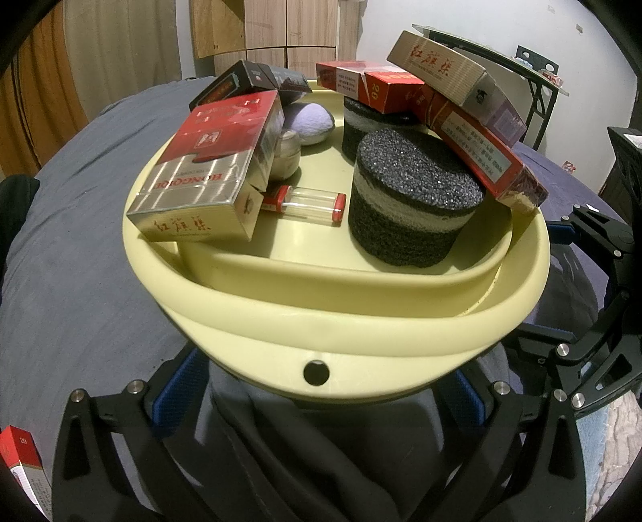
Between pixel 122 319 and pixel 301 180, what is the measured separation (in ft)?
0.502

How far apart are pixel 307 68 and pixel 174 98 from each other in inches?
59.84

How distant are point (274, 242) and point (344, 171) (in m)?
0.081

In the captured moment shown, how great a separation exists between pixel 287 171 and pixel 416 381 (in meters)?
0.134

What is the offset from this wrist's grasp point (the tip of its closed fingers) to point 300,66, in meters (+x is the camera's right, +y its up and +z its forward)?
(-0.137, 1.465, 1.172)

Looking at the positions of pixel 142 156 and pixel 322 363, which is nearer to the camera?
pixel 322 363

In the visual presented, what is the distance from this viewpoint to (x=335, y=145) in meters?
0.189

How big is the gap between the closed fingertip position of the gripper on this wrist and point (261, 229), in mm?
67

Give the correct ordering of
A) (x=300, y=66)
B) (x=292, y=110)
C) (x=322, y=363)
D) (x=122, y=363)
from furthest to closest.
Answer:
(x=300, y=66), (x=292, y=110), (x=122, y=363), (x=322, y=363)

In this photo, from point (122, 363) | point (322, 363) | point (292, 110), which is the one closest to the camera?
point (322, 363)

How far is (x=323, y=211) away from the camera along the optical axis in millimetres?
140

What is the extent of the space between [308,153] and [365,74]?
3.09 inches

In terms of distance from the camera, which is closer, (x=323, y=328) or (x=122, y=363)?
(x=323, y=328)

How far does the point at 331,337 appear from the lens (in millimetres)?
68

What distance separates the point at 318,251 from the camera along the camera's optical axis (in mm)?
133

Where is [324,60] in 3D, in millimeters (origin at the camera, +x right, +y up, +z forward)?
(32, 1456, 1255)

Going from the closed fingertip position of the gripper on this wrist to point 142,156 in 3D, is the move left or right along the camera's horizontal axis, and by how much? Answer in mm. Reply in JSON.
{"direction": "left", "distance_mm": 198}

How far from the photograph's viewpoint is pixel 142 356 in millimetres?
106

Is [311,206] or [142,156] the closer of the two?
[311,206]

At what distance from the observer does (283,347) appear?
0.069m

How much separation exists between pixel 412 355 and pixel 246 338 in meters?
0.051

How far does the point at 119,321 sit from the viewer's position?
11.5 cm

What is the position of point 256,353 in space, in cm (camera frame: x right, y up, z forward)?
(-1.9, -2.5, 6.9)

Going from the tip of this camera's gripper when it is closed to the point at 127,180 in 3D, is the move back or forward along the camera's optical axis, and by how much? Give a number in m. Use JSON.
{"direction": "forward", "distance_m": 0.050}

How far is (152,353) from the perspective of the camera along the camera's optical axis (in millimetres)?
108

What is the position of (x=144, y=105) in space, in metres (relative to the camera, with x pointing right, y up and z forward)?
(-0.313, 0.291, 0.279)

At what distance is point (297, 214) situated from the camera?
0.142 meters
